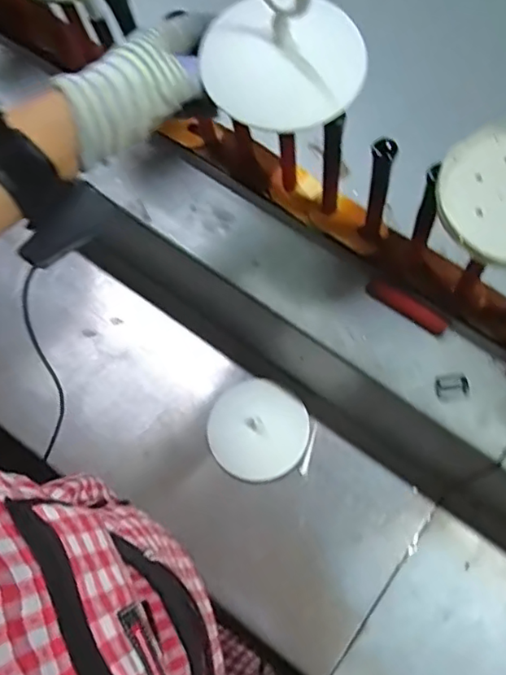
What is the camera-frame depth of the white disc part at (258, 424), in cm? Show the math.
Opposite edges: (258, 378), (258, 483)
Actual size across the view ≈ 13.1 cm
Size in pixels = 483 - 378 = 105 px
Focal length ≈ 560 px
Depth = focal length × actual size / size in pixels = 560 × 13.1 / 105 = 69.9 cm
